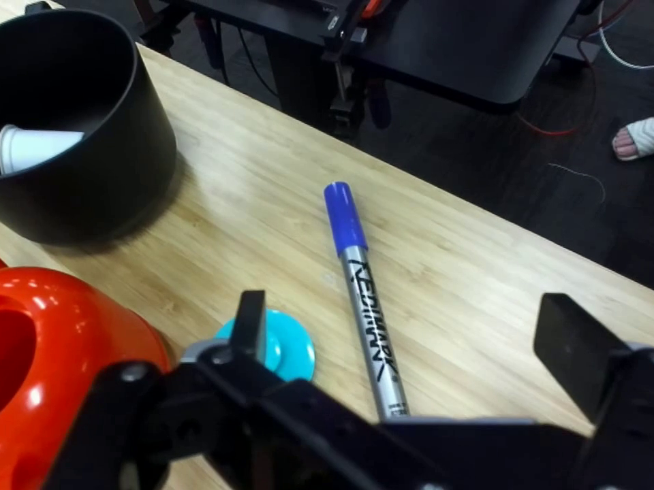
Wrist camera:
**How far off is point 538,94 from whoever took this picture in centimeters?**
About 150.0 cm.

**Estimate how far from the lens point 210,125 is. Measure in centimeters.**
About 35.3 cm.

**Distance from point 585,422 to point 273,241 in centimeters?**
About 18.5 cm.

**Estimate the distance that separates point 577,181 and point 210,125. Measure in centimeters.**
About 124.6 cm.

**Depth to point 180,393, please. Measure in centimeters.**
About 10.9 cm.

